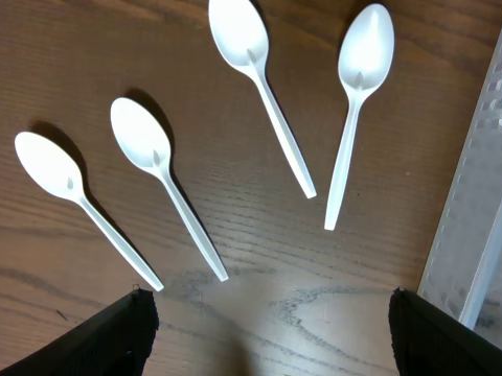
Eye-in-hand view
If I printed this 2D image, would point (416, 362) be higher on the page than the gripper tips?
No.
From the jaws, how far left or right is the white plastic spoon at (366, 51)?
For the white plastic spoon at (366, 51): 7.0 centimetres right.
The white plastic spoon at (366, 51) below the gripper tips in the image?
No.
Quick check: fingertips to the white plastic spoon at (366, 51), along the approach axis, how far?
18.8 centimetres or so.
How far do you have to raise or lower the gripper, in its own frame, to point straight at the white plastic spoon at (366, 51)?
Moving 5.4 centimetres up aligns it.
